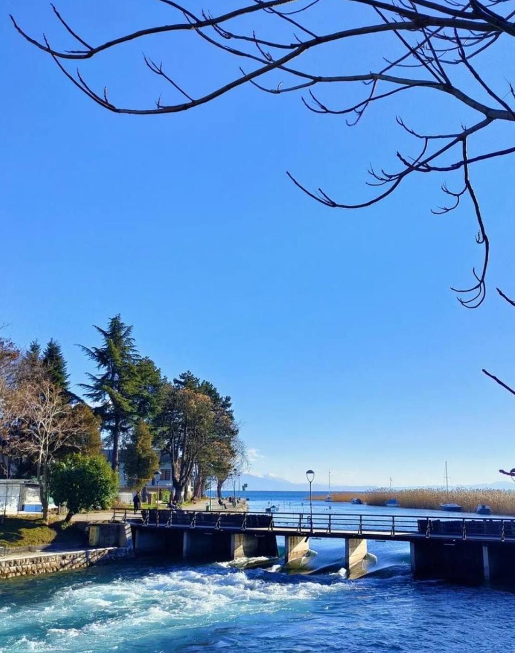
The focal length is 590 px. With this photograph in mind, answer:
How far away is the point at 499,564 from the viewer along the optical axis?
26654mm

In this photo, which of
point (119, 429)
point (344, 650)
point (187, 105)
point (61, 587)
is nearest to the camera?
point (187, 105)

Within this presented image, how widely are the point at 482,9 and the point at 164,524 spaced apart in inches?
1427

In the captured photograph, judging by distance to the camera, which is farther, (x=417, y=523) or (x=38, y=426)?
(x=38, y=426)

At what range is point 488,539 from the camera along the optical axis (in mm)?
26385

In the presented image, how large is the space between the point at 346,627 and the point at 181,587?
9.29 metres

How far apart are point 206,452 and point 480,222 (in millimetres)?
58809

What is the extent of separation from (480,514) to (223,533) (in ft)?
134

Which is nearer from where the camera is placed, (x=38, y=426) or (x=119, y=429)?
(x=38, y=426)

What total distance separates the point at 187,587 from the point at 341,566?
9.27 meters

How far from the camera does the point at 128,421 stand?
171ft

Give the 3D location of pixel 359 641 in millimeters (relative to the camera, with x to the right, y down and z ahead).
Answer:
(2791, 8647, 16020)

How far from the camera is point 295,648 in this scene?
15301mm

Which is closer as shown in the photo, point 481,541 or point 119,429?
point 481,541

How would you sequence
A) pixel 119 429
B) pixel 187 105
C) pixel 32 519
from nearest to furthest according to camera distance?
pixel 187 105, pixel 32 519, pixel 119 429

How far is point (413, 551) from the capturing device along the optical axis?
90.6 ft

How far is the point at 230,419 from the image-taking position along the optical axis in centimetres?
6970

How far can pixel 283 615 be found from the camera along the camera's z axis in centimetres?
1956

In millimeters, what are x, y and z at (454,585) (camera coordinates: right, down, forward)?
(8480, 11126, 25056)

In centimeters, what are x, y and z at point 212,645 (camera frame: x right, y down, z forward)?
(-121, 854, 1565)

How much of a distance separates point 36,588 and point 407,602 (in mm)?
14620

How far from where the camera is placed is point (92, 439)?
43.2m

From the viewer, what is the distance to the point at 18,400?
36.9m
